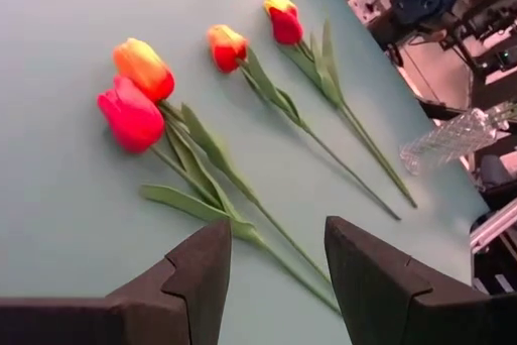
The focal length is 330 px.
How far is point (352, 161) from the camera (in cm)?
39.9
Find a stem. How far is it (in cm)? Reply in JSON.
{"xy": [320, 142], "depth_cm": 36.7}
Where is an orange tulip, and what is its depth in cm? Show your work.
Position in the image: (141, 66)
Opposite edges: (133, 80), (157, 55)
Span in pixels = sqrt((157 - 133)**2 + (80 - 55)**2) = 35 px
Real span ~ 2.4 cm
Distance = focal length * real span / span in pixels = 330 * 2.4 / 35 = 22.6 cm
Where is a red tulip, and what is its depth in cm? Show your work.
Position in the image: (132, 113)
Opposite edges: (106, 91), (154, 142)
Span in pixels = sqrt((154 - 106)**2 + (142 - 91)**2) = 70 px
Real span ~ 4.2 cm
Distance = focal length * real span / span in pixels = 330 * 4.2 / 70 = 19.8 cm
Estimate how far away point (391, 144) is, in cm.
48.9
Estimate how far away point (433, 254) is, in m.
0.44
